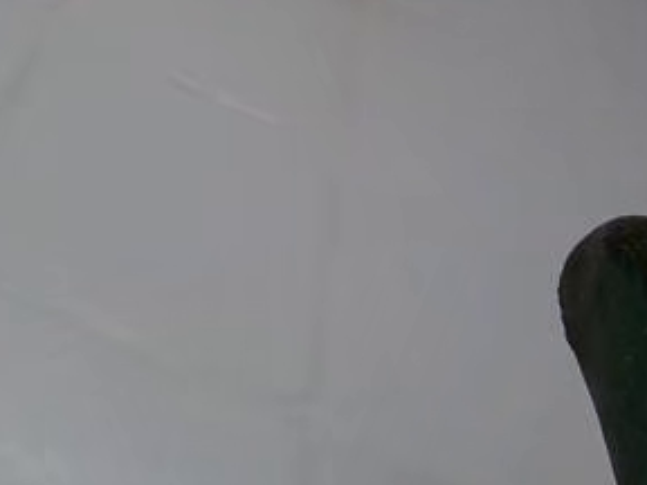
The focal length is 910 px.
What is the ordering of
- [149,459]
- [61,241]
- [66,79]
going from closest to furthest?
[149,459] → [61,241] → [66,79]

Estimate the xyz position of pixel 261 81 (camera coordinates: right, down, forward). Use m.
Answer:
(-0.023, -0.058, 0.329)

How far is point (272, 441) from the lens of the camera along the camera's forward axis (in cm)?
22.4

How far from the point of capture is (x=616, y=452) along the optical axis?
98 mm

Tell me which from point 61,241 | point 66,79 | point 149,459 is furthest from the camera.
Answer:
point 66,79

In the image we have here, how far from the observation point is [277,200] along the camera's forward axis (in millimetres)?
287

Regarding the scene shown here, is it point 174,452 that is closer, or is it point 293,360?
point 174,452

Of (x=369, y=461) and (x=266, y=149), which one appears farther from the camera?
(x=266, y=149)

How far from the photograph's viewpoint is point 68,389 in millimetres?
209

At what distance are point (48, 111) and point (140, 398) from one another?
10.5cm

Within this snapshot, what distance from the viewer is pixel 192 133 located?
11.50 inches

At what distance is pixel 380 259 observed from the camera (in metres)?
0.287

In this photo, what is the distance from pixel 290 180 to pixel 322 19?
0.109m

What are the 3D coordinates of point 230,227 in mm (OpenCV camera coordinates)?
(-28, -4, 269)

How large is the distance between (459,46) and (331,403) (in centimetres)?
21.8

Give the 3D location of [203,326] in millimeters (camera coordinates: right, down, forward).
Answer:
(-32, 22, 239)

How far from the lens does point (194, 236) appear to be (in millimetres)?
261

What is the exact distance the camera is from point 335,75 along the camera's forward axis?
1.154 feet

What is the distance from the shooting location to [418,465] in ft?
0.781

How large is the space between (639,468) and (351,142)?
24.0cm

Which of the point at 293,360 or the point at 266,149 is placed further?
the point at 266,149

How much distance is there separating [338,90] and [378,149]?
32 millimetres

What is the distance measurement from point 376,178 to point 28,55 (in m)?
0.125
